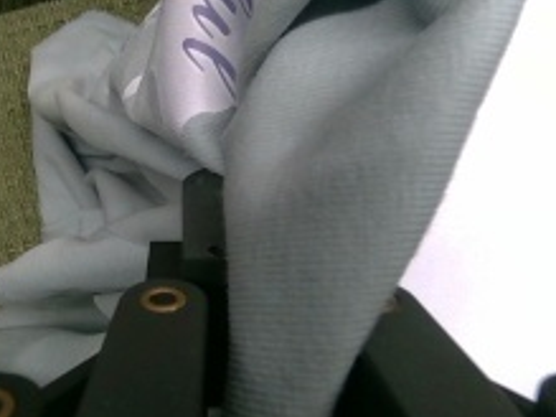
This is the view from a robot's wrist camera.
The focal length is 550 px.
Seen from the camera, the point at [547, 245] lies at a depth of 45.3 centimeters.
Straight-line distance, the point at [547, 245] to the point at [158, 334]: 43.9 centimeters.
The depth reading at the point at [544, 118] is 45.6 centimeters.
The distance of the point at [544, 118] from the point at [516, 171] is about 4.7 centimeters.
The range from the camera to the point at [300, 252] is 7.3 centimeters.
